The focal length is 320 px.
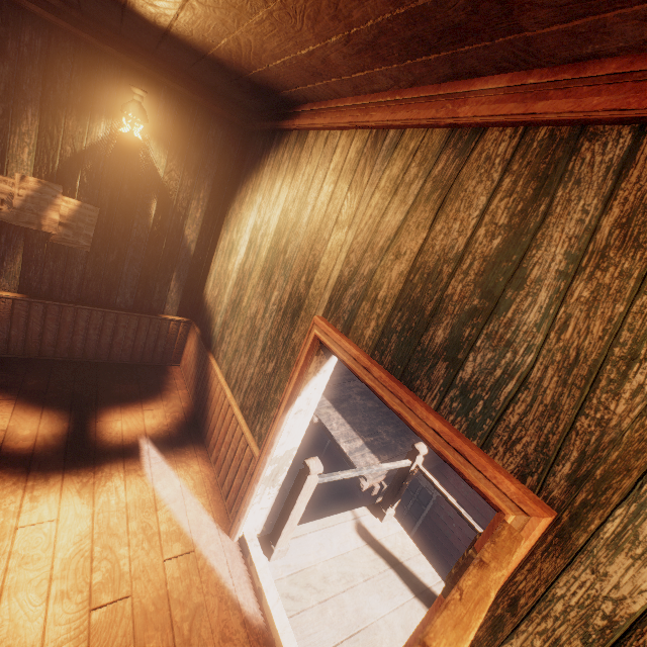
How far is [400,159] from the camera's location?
2.14 m

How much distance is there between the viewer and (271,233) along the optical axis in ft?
11.5

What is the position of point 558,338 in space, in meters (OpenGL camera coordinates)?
(0.95, -0.06, -1.31)

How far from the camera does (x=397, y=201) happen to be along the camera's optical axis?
2111 millimetres

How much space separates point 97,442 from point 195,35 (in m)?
3.96

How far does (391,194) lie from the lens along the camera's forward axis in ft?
7.09

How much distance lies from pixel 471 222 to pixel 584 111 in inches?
22.6

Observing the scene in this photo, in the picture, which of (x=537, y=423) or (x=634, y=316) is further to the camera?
(x=537, y=423)

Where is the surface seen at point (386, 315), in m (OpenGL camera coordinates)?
(0.40, 0.05, -2.05)

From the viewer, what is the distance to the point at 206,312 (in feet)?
15.8

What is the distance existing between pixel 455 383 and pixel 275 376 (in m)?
1.78

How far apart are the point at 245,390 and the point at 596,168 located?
3196 mm

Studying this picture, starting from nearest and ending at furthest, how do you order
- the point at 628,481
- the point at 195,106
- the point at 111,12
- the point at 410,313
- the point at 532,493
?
the point at 628,481 → the point at 532,493 → the point at 410,313 → the point at 111,12 → the point at 195,106

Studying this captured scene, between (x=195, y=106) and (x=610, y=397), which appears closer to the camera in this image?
(x=610, y=397)

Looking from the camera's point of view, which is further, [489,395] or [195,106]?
[195,106]

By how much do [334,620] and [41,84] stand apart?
5.91 m

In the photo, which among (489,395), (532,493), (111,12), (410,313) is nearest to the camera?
(532,493)

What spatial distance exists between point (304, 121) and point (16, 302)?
402 cm

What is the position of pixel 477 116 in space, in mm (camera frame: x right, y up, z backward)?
(784, 1051, -1645)

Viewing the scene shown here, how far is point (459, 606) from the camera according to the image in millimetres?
874

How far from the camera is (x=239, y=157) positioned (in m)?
4.51

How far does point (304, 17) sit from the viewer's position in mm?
1768

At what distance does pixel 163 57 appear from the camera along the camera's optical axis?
3.48 m
